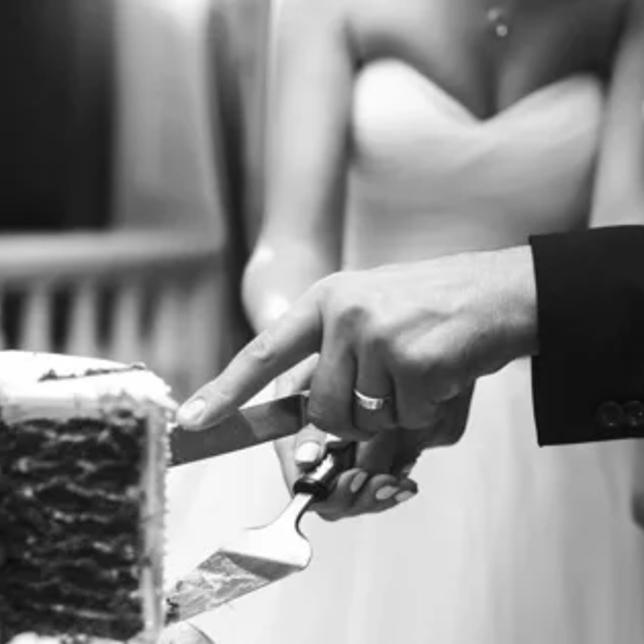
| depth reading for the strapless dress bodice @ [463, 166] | 2.1 m |
